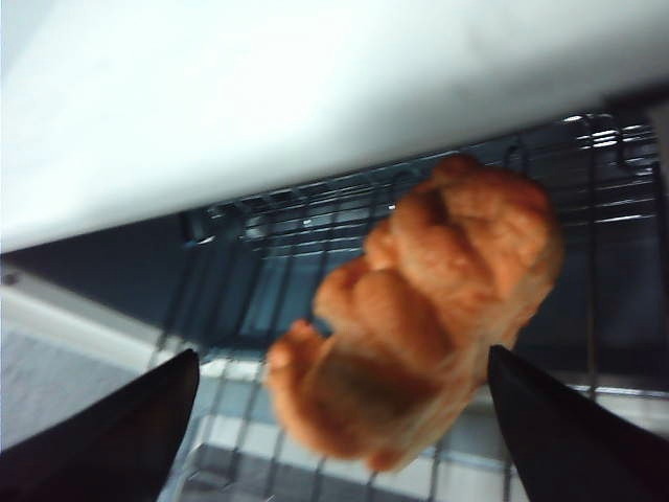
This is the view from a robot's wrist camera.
Query: What's the approach-axis offset to the golden-orange bread located at (456, 271) from the fingertips?
Result: 12 millimeters
Query: how far to the rack located at (273, 243) from the fingertips
Result: 210 millimeters
Query: Which way is the golden-orange bread located at (456, 271) from the fingertips, left or right, and how far?
Result: Right by 30 millimeters
